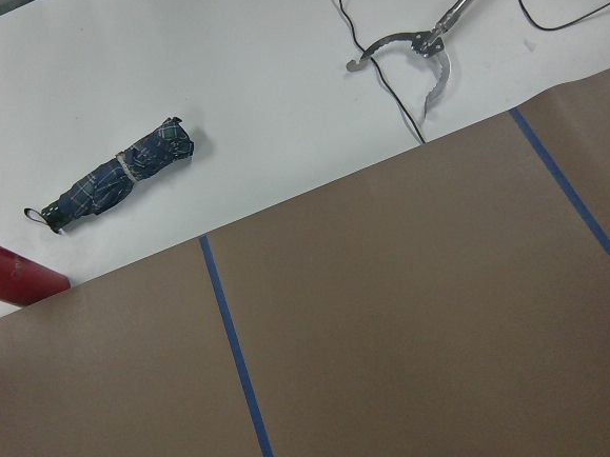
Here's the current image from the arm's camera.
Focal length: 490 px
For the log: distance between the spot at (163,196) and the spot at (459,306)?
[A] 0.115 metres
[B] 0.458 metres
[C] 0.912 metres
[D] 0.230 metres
[B] 0.458 metres
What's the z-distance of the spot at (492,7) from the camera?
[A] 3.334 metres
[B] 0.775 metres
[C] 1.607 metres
[B] 0.775 metres
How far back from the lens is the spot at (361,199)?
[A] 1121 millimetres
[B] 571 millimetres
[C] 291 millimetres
[B] 571 millimetres
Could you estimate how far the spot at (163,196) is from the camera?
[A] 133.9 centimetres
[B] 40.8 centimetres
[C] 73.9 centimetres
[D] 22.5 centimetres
[C] 73.9 centimetres
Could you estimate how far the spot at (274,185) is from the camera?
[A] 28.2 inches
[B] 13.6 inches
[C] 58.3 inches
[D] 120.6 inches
[A] 28.2 inches
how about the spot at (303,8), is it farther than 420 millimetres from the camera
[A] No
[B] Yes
[B] Yes
